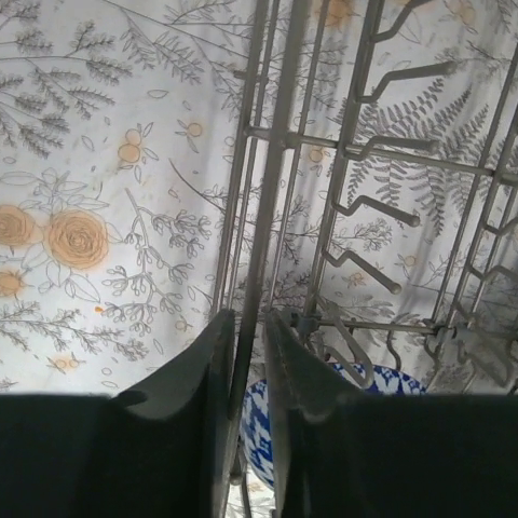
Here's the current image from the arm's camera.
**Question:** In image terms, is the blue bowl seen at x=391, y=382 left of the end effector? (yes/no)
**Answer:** no

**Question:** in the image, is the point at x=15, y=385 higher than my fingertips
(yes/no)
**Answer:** no

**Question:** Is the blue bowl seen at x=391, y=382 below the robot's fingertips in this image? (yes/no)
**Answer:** yes

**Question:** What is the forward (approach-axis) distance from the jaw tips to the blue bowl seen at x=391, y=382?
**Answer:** 1.1 cm

